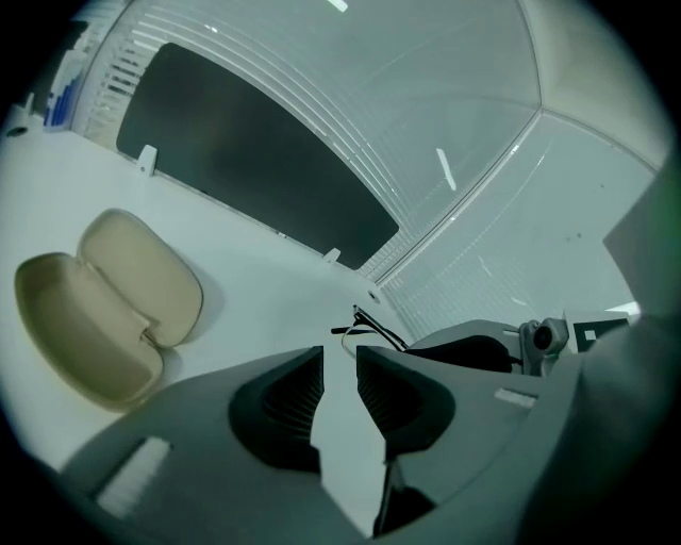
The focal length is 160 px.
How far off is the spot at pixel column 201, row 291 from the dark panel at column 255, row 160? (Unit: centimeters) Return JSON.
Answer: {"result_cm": 27.4}
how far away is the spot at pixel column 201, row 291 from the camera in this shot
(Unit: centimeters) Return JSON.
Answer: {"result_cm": 16.6}
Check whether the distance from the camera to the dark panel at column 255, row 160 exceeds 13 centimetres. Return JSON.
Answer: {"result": true}
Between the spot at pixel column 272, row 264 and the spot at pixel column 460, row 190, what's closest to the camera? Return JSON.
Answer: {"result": "spot at pixel column 272, row 264"}
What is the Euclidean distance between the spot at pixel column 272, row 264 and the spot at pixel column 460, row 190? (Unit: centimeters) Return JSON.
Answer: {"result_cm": 82.3}
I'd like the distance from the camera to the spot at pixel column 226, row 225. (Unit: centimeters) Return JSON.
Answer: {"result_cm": 28.4}
